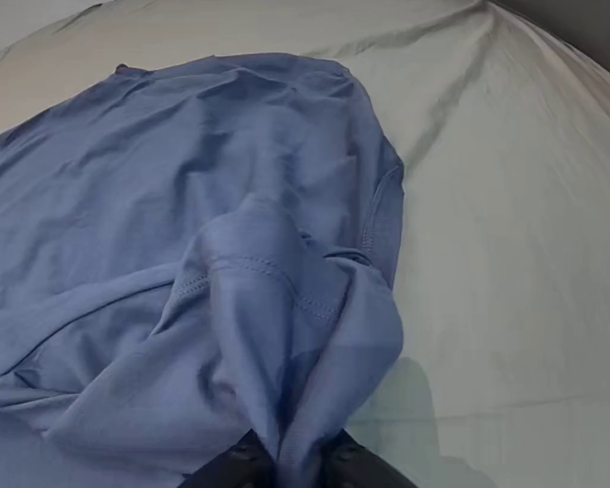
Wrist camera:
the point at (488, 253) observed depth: 168mm
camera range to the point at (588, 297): 149mm
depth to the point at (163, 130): 239mm
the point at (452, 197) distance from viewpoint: 194mm
